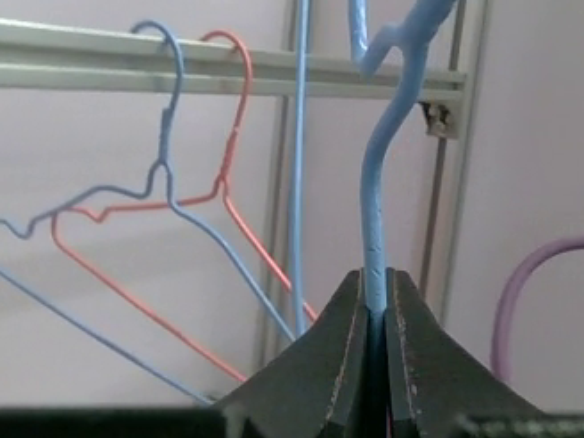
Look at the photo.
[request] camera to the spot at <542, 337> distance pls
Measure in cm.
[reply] It's about 78.4 cm away.
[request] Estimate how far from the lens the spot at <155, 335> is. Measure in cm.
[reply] I'd estimate 88.8 cm.
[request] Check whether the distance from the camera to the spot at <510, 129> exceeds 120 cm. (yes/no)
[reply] no
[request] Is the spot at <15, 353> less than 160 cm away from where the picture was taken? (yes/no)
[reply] yes
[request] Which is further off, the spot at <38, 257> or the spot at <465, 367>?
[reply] The spot at <38, 257> is deeper.
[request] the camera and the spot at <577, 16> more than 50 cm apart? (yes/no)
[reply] yes
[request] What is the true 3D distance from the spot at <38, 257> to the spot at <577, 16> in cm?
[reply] Estimated: 60.5 cm.
